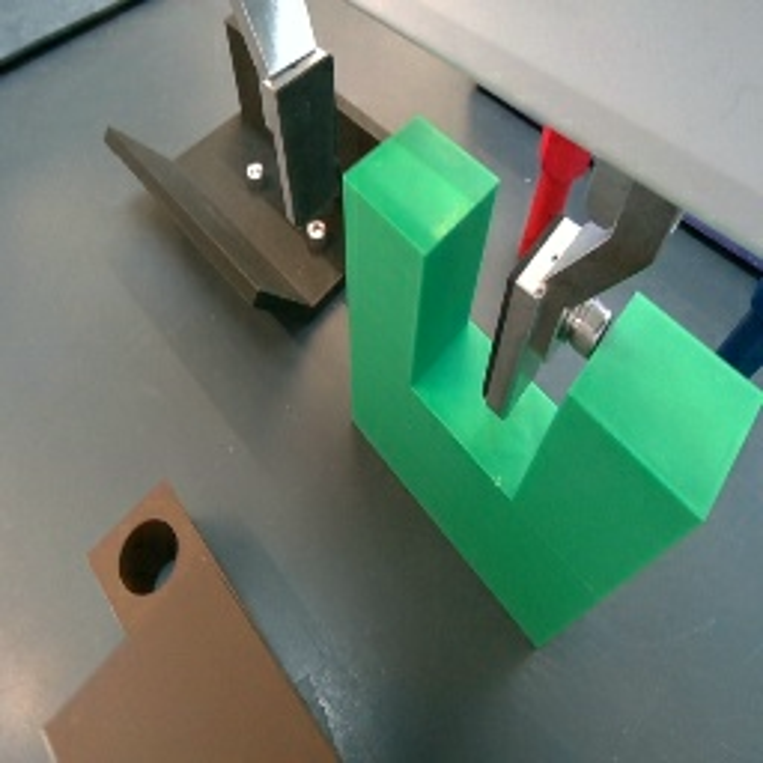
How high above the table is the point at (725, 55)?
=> 0.153 m
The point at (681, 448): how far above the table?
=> 0.100 m
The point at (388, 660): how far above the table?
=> 0.000 m
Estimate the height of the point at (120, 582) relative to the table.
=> 0.030 m
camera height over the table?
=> 0.182 m
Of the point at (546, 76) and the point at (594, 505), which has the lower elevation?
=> the point at (594, 505)
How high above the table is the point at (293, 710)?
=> 0.100 m
